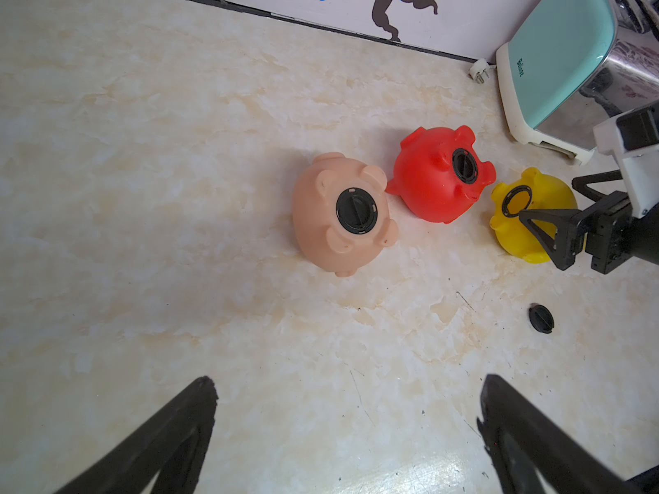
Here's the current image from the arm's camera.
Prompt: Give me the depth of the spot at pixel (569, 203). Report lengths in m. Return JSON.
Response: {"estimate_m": 0.337}

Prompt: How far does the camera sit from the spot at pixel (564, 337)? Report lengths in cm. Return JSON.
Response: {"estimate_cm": 38.4}

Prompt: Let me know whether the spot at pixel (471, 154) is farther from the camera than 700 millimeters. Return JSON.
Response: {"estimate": false}

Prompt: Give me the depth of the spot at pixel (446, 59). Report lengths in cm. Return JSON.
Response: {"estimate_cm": 55.1}

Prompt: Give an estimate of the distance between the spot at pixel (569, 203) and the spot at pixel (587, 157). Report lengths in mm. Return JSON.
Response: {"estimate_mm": 290}

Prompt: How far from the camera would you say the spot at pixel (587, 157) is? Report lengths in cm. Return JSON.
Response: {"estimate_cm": 51.1}

